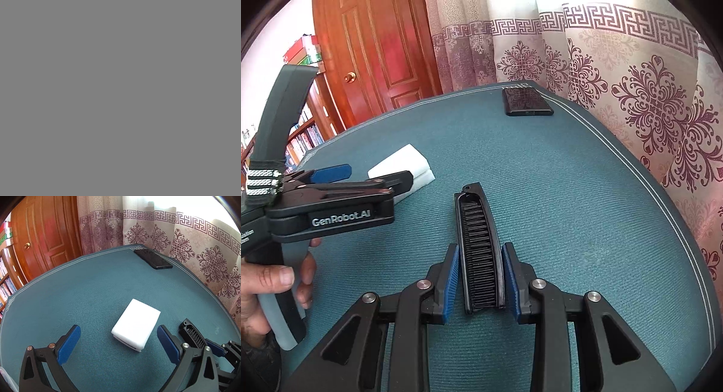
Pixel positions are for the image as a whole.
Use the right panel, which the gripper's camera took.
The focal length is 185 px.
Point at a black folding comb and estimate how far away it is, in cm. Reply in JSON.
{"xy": [480, 250], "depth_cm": 11.6}
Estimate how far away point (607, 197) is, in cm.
14.2
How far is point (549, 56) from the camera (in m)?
0.286
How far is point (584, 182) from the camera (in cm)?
15.8
